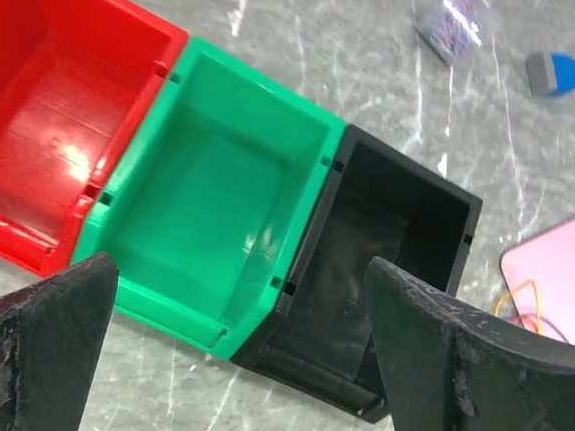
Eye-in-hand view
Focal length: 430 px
**Camera view: the black plastic bin located at (393, 214) left or right of the gripper?
[a] left
[b] right**
[b] right

**What's the distance from my viewpoint to the black plastic bin located at (393, 214)?
[a] 0.21 meters
[b] 0.12 meters
[c] 0.07 meters
[d] 0.38 meters**
[d] 0.38 meters

